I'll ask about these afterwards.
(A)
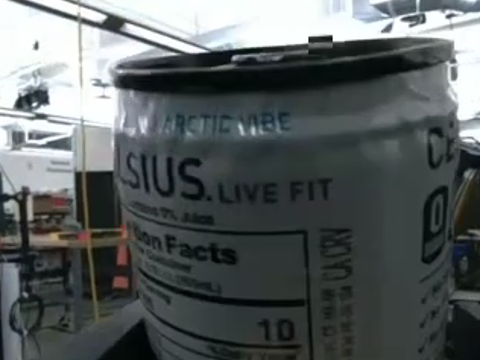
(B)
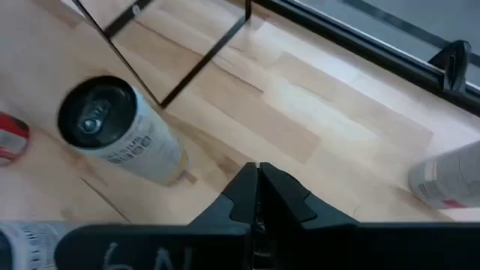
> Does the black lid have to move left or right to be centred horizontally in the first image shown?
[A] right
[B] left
[B]
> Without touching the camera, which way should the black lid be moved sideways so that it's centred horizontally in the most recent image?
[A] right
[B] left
[A]
